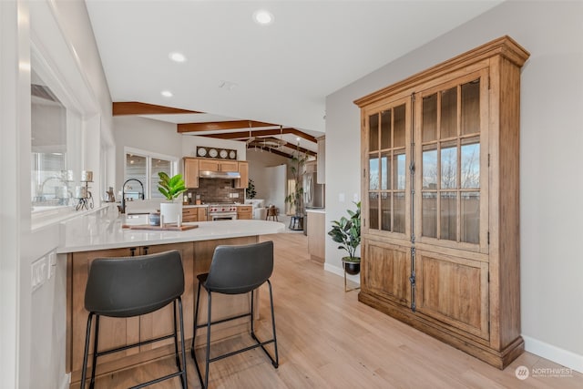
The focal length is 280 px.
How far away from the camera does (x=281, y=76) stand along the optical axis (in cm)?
344

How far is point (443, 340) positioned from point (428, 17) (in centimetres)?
263

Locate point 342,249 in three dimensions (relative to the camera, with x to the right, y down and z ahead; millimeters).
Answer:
(712, 756, 3807)

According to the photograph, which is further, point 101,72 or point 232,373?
point 101,72

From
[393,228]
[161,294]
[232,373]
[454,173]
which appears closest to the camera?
[161,294]

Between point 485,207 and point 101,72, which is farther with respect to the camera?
point 101,72

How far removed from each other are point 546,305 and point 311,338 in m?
1.71

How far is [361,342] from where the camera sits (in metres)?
2.19

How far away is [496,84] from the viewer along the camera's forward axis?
1871 millimetres

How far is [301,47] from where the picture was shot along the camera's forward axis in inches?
108

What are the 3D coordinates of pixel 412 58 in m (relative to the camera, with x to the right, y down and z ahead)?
(1.25, -1.41, 2.86)

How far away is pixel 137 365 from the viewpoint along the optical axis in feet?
6.17

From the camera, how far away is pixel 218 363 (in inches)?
76.0

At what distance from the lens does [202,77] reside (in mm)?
3480

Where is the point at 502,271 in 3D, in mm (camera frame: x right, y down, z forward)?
(1439, 522, 1878)

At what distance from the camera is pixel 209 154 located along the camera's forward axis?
305 inches

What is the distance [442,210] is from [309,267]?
2.53 metres

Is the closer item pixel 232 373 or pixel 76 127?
pixel 232 373

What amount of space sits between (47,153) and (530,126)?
3415 millimetres

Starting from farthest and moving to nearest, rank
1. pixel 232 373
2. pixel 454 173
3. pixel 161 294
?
pixel 454 173 > pixel 232 373 > pixel 161 294

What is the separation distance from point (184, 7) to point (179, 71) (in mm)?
1218

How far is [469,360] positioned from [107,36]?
4.05 metres

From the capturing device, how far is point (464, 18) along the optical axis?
2336 millimetres
